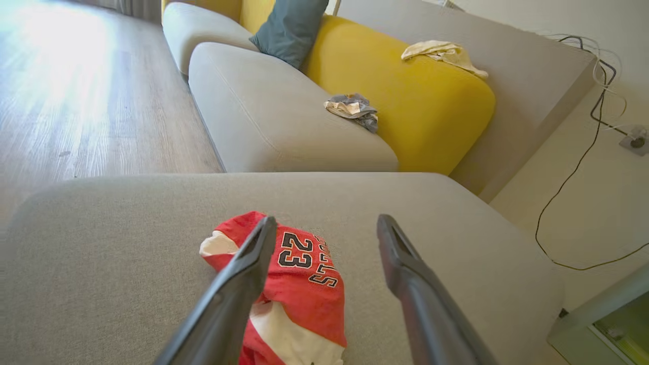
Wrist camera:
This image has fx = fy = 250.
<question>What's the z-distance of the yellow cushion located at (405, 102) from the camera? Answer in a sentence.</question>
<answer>The camera sees the yellow cushion located at (405, 102) at a depth of 37.6 inches.</answer>
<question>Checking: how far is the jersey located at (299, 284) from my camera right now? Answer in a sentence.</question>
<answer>The camera sees the jersey located at (299, 284) at a depth of 8.9 inches.</answer>
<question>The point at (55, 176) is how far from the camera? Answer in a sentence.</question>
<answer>The camera depth at the point at (55, 176) is 29.3 inches.</answer>
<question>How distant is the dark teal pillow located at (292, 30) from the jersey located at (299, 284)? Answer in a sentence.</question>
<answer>The 3D distance between the jersey located at (299, 284) and the dark teal pillow located at (292, 30) comes to 59.7 inches.</answer>
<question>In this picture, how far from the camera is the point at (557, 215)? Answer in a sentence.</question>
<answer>The camera is separated from the point at (557, 215) by 38.4 inches.</answer>
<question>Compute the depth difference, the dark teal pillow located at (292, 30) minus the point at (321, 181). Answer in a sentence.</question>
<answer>The depth of the dark teal pillow located at (292, 30) exceeds that of the point at (321, 181) by 33.5 inches.</answer>
